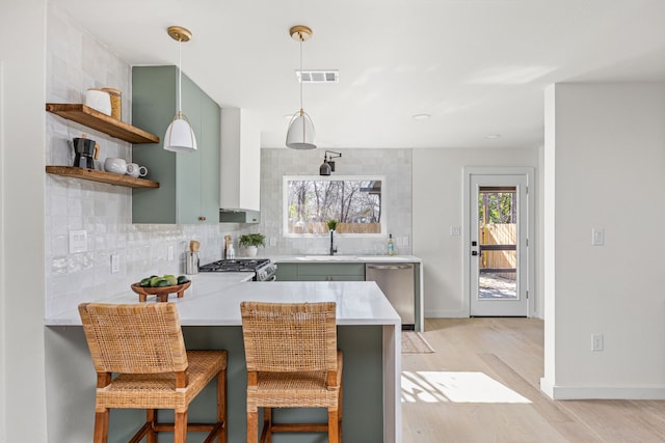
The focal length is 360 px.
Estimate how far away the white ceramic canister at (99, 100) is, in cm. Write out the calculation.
Endpoints: (87, 90), (110, 116)
Physical size ~ 17.4 cm
Size in pixels = sqrt((110 - 87)**2 + (116 - 90)**2) = 35 px
Distance from the camera = focal length * physical size / size in pixels = 360 * 17.4 / 35 = 179.0 cm
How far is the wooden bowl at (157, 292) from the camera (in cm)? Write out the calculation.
Endpoints: (130, 287), (191, 285)
Physical size ~ 32.5 cm
Size in pixels = sqrt((191 - 130)**2 + (287 - 285)**2) = 61 px
Distance from the camera = focal length * physical size / size in pixels = 360 * 32.5 / 61 = 191.8 cm
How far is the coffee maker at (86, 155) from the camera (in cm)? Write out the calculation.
Endpoints: (84, 136), (84, 168)
Physical size ~ 15.4 cm
Size in pixels = 168 - 136 = 32 px
Distance from the camera = focal length * physical size / size in pixels = 360 * 15.4 / 32 = 173.2 cm
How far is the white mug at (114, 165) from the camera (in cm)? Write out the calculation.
Endpoints: (103, 166), (127, 166)
Physical size ~ 12.7 cm
Size in pixels = 127 - 103 = 24 px
Distance from the camera = focal length * physical size / size in pixels = 360 * 12.7 / 24 = 190.5 cm
